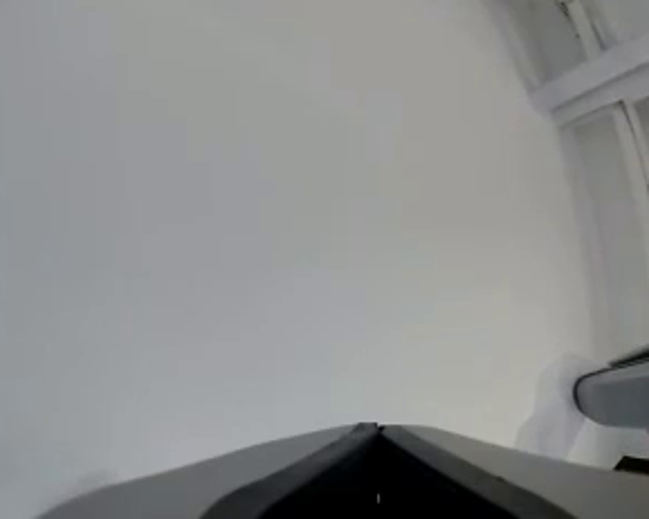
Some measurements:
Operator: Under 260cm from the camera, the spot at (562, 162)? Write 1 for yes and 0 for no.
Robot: 1
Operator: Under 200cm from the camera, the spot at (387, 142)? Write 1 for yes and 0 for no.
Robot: 1
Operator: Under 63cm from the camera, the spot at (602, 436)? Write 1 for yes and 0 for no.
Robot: 0
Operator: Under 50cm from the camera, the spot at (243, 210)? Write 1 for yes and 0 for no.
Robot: 0
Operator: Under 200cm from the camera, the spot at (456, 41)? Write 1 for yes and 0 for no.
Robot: 1
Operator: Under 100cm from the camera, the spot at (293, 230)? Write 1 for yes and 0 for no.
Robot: 1
